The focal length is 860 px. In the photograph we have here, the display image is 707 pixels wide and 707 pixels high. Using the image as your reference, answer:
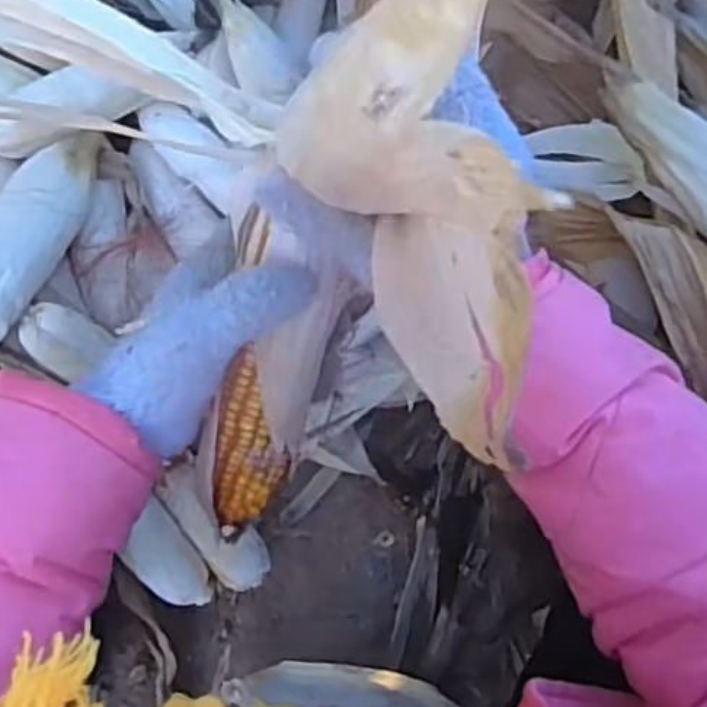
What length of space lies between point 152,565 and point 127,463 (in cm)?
46.0

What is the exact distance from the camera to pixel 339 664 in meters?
0.821

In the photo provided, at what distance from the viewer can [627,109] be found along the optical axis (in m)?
0.606

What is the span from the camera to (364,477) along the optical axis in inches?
33.28

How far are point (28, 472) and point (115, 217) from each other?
1.586 feet

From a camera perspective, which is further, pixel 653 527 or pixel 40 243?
pixel 40 243

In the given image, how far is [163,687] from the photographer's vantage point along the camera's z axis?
2.627 ft

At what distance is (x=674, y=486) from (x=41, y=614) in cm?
26.9

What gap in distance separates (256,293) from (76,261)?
1.562 ft

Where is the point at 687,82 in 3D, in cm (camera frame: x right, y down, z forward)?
(25.4, -20.6, 66.1)

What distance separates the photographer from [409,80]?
23.7cm

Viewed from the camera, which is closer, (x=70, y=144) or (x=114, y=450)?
(x=114, y=450)

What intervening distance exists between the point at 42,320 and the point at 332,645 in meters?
0.408

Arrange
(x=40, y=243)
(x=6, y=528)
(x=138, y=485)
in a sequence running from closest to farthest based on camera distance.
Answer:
1. (x=6, y=528)
2. (x=138, y=485)
3. (x=40, y=243)

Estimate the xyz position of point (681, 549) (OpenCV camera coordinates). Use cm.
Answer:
(13.6, 8.1, 35.0)

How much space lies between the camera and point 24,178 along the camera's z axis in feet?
2.422

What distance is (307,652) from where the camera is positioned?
0.826 m

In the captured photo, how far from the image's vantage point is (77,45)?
1.196 ft

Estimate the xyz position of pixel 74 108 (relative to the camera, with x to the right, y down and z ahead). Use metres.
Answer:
(-0.244, -0.214, 0.766)

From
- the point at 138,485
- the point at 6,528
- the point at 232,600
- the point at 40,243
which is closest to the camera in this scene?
the point at 6,528

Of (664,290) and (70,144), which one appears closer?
(664,290)

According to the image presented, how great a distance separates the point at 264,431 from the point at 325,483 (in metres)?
0.447

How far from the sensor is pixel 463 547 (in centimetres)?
83.8
